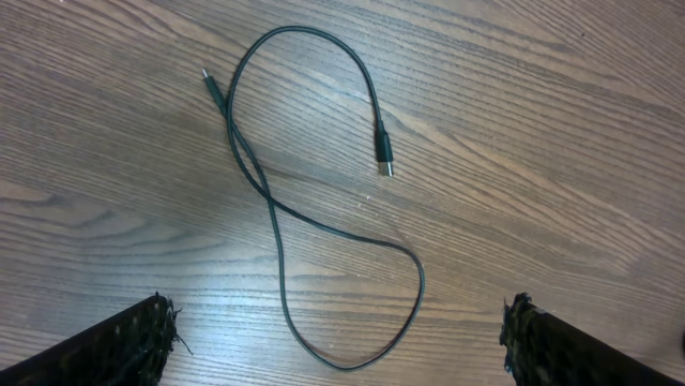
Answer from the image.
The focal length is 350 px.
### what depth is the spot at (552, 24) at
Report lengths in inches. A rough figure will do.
13 in from the camera.

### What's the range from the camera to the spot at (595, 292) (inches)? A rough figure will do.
I'd estimate 17 in.

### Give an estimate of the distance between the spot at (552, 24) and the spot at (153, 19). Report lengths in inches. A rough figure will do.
Just about 14 in.

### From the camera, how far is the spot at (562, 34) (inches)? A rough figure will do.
It's roughly 13 in from the lens.

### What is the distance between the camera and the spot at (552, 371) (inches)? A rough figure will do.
Around 3 in.

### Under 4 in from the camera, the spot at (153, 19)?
Nope.

